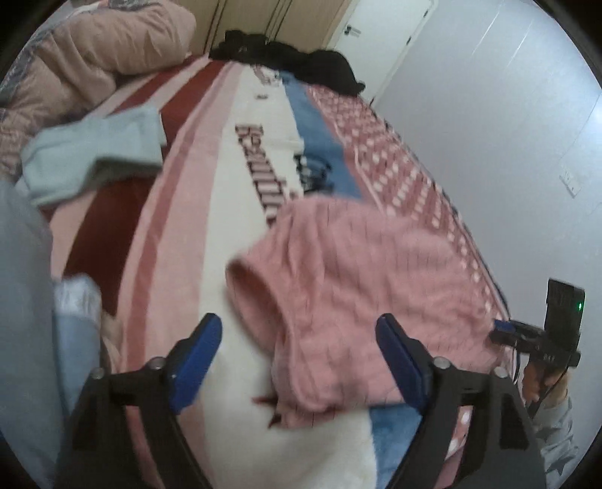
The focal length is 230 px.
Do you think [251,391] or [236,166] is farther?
[236,166]

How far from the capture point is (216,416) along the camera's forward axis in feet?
0.428

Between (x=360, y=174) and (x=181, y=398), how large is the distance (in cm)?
40.8

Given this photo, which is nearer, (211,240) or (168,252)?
(168,252)

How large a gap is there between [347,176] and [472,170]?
1.664 m

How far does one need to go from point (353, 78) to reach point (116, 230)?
94.1cm

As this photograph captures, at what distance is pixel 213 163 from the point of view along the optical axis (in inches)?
11.08

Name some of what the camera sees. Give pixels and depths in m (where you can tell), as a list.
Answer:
- striped blanket (181, 211): 0.221 m
- wall (489, 113)
- light blue folded garment (94, 151)
- pink checked pants (361, 286): 0.190 m
- pink quilt (83, 56)

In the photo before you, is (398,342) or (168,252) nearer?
(398,342)

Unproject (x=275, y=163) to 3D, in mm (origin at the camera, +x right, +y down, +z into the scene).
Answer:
(-35, -132, 322)

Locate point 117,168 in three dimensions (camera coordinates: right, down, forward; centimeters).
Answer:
(-22.0, -10.3, 20.0)

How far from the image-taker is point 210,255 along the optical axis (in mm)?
206

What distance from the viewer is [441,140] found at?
156.4 centimetres

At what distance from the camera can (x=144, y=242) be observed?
18.5cm

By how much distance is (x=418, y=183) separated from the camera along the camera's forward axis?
0.463m

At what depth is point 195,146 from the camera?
29.0cm

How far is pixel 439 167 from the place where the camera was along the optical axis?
163.2 centimetres

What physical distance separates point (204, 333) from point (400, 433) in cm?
21.2
